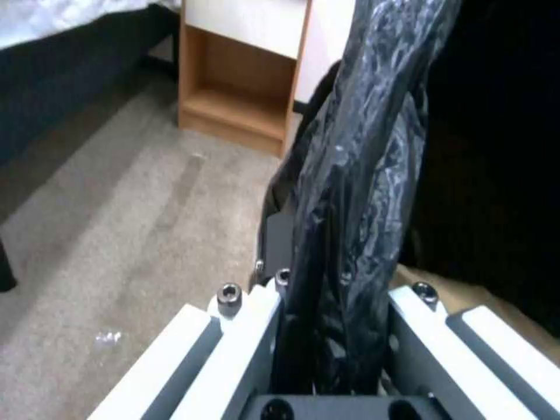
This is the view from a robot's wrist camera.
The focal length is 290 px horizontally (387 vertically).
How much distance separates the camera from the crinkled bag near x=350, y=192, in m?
about 0.069 m
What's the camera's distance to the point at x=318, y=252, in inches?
about 3.0 in
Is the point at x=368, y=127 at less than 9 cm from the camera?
yes
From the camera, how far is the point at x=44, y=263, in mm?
about 553 mm
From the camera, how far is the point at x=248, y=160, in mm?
about 984 mm
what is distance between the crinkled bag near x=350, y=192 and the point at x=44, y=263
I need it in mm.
about 685 mm
